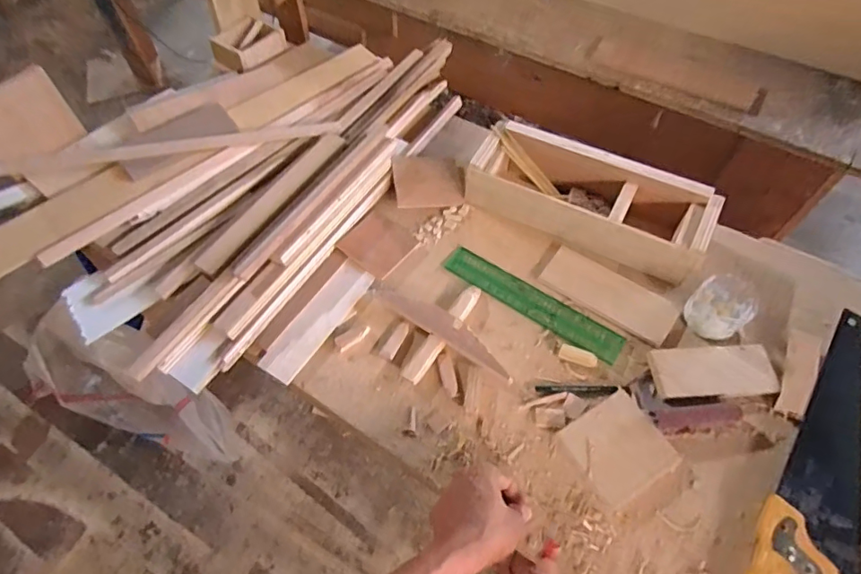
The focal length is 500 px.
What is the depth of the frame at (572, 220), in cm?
70.3
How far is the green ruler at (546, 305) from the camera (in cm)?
66.8
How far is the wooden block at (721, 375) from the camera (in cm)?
60.2
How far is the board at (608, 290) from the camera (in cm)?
66.5
